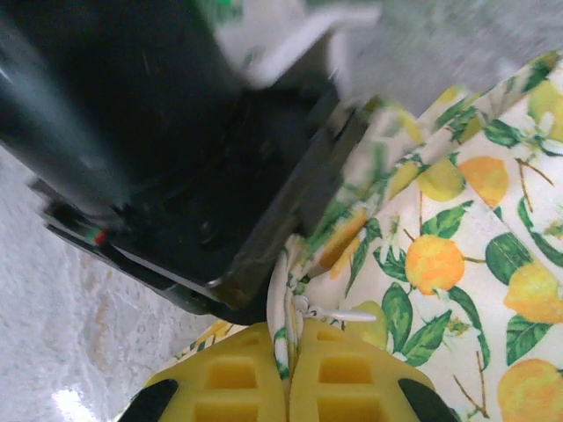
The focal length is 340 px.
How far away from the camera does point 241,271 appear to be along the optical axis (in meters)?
0.061

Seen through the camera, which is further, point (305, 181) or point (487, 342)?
point (487, 342)

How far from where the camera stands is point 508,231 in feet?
0.484

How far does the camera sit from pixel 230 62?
0.274 ft

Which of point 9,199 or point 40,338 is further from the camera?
point 9,199

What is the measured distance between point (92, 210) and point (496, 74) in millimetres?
243

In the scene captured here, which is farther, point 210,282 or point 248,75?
point 248,75

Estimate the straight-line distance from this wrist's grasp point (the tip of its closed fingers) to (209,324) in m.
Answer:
0.081

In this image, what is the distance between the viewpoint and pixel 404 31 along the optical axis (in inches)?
9.16

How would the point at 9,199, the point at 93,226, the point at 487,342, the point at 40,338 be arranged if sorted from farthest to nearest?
the point at 9,199, the point at 40,338, the point at 487,342, the point at 93,226

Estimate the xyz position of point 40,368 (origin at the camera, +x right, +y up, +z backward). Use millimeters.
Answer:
(-113, -73, -158)

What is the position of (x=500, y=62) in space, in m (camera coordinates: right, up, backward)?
(0.141, 0.096, -0.220)

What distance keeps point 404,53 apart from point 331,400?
22.7 cm

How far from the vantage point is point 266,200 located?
0.070 metres

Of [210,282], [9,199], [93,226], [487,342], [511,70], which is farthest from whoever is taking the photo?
[511,70]

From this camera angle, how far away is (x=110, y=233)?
0.086 meters

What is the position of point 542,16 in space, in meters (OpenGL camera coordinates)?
(0.178, 0.134, -0.234)

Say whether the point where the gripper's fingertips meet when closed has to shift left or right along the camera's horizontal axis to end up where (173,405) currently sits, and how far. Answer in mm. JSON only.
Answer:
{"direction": "left", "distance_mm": 19}

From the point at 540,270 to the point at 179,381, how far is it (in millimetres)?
150

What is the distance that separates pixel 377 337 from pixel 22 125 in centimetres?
13.9

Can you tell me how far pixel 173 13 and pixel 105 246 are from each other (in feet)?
0.191

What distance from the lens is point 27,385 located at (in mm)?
156

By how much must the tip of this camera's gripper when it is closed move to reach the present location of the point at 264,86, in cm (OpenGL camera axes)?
(-0.6, 7.1, -0.3)

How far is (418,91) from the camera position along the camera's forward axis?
0.699ft

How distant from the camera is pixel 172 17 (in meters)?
0.065

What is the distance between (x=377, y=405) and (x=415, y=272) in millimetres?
105

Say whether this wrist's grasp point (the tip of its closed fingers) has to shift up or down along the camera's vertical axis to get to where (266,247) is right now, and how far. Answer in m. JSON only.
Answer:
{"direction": "up", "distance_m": 0.029}
